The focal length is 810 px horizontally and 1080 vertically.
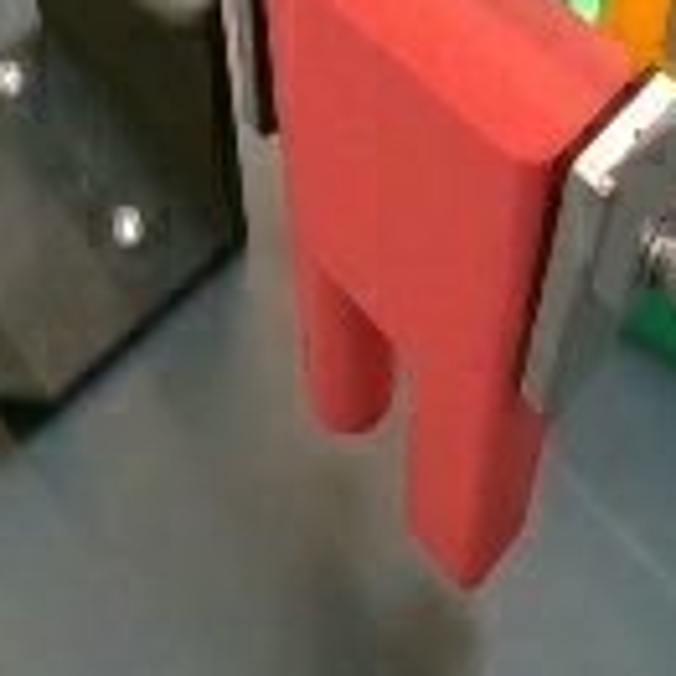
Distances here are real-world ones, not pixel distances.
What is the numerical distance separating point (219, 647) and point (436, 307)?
111mm

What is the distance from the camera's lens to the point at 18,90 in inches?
11.81

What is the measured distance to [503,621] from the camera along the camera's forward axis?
217 mm

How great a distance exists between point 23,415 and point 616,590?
179mm

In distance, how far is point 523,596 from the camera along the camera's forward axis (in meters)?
0.221

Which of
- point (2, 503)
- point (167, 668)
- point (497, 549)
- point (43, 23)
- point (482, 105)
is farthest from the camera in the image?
point (43, 23)

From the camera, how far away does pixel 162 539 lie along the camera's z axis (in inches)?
9.02

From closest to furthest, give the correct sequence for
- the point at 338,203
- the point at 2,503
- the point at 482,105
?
the point at 482,105 → the point at 338,203 → the point at 2,503

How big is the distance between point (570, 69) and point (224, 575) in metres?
0.151

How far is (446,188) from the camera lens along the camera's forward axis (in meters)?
0.123

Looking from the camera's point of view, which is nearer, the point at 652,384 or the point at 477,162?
the point at 477,162

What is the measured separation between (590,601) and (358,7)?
149mm

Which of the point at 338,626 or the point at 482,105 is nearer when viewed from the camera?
the point at 482,105

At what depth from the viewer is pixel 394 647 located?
21.4cm

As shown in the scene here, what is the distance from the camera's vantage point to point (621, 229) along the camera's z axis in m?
0.105

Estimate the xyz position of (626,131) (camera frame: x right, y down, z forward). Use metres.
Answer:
(0.038, -0.020, 0.106)

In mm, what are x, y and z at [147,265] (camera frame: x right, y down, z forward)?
(-62, -18, 266)

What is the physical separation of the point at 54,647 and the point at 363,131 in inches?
5.64

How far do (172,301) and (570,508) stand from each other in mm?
133

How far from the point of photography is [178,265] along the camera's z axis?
266 mm

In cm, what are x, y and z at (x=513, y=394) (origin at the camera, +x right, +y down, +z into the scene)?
(3.1, 0.7, 14.0)

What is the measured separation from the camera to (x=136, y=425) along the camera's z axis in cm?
24.6

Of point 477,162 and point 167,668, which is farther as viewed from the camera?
point 167,668
